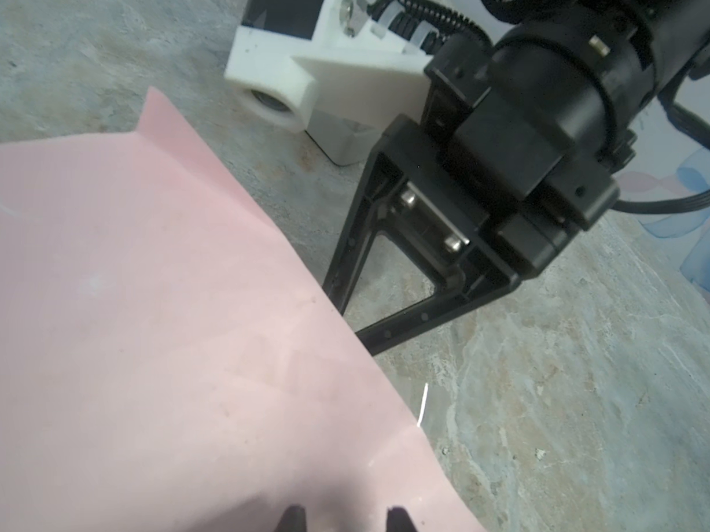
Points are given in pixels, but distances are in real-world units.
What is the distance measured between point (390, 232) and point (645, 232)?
1.570ft

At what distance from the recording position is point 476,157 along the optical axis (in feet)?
0.400

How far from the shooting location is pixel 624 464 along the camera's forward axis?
268mm

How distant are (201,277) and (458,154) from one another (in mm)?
94

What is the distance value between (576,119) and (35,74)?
0.254m

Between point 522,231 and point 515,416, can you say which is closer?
point 522,231

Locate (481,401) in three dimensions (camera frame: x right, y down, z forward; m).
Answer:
(0.078, 0.079, 0.236)

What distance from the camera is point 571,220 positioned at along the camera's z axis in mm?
120

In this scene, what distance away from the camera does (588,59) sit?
130mm

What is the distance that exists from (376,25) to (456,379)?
0.587 feet

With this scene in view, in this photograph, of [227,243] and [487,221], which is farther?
[227,243]

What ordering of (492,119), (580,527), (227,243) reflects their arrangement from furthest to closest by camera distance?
(580,527)
(227,243)
(492,119)

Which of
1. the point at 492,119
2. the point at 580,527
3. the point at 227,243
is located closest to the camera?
the point at 492,119

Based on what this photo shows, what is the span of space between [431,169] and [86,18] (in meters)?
0.242

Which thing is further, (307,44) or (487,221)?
(307,44)

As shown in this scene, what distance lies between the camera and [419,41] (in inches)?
6.39

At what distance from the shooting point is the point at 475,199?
13.3 cm

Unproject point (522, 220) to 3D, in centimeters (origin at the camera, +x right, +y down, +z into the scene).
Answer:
(5.3, -1.3, 12.6)

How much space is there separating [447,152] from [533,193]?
0.030m

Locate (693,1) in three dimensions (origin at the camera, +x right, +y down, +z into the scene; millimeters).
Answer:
(116, -84, 143)

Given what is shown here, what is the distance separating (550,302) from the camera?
32.0cm

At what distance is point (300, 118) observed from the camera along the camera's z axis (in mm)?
170

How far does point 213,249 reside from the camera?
14.9 cm
